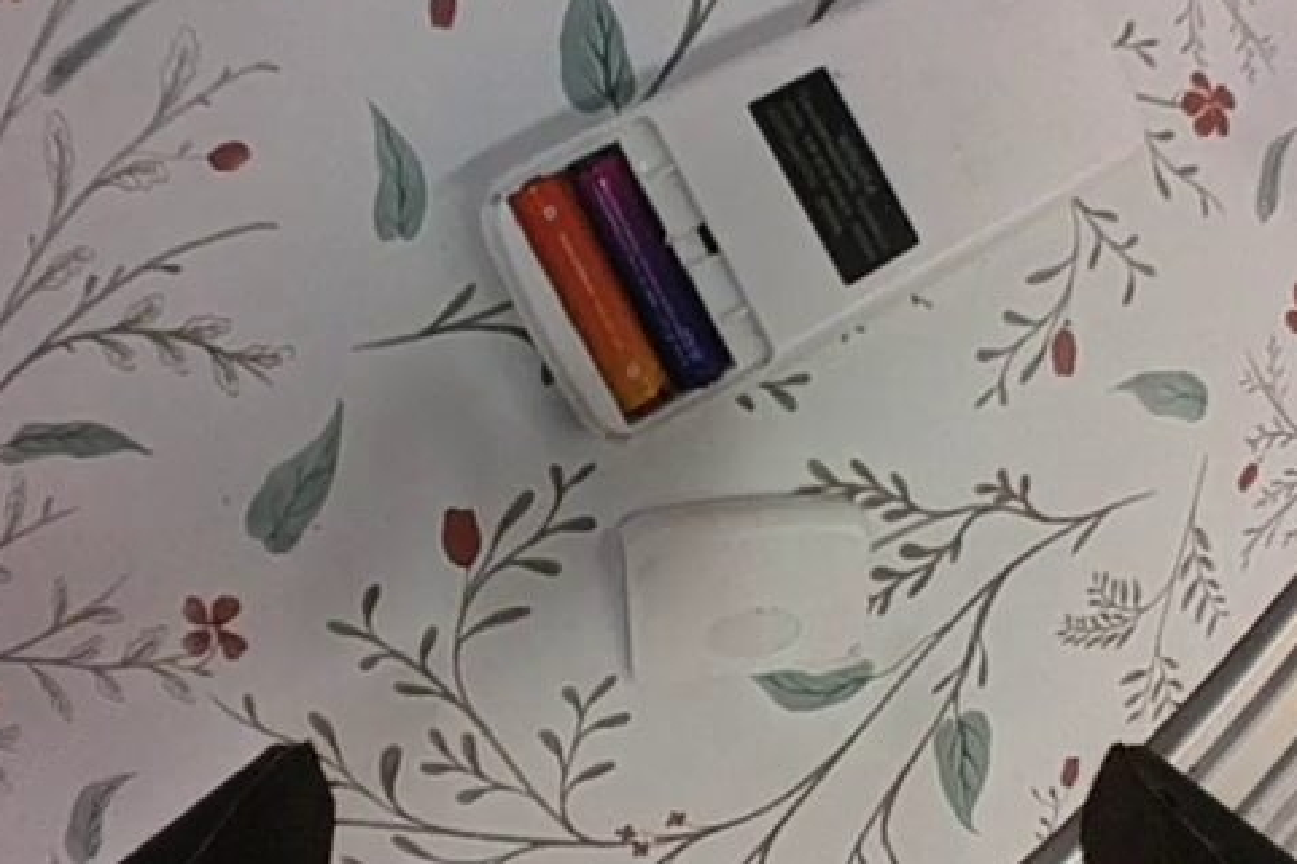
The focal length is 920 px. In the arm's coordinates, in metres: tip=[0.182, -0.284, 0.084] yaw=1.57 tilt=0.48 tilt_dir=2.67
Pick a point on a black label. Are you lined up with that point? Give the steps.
Black label: at (805, 119)
Where the gripper would land: (612, 607)
Error right in the image ≈ 0.032 m
Error up in the image ≈ 0.091 m
Image right, in the arm's axes = (cos(yaw), sin(yaw)) = (cos(1.57), sin(1.57)) = (0.001, 1.000)
Image up, in the arm's axes = (-sin(yaw), cos(yaw)) = (-1.000, 0.001)
Move = error right * image right + error up * image up = 0.032 * (0.001, 1.000) + 0.091 * (-1.000, 0.001) = (-0.091, 0.032) m
New position = tip + move = (0.182, -0.284) + (-0.091, 0.032) = (0.091, -0.252) m
Distance to move = sqrt((-0.091)^2 + 0.032^2) = 0.096 m
Lined up (within 0.02 m)? 0.096 >= 0.02, so no
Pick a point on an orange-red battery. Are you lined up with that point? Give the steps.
Orange-red battery: at (547, 213)
Where the gripper would land: (612, 607)
Error right in the image ≈ -0.013 m
Error up in the image ≈ 0.074 m
Image right, in the arm's axes = (cos(yaw), sin(yaw)) = (cos(1.57), sin(1.57)) = (0.001, 1.000)
Image up, in the arm's axes = (-sin(yaw), cos(yaw)) = (-1.000, 0.001)
Move = error right * image right + error up * image up = -0.013 * (0.001, 1.000) + 0.074 * (-1.000, 0.001) = (-0.074, -0.013) m
New position = tip + move = (0.182, -0.284) + (-0.074, -0.013) = (0.108, -0.297) m
Distance to move = sqrt((-0.074)^2 + (-0.013)^2) = 0.075 m
Lined up (within 0.02 m)? 0.075 >= 0.02, so no
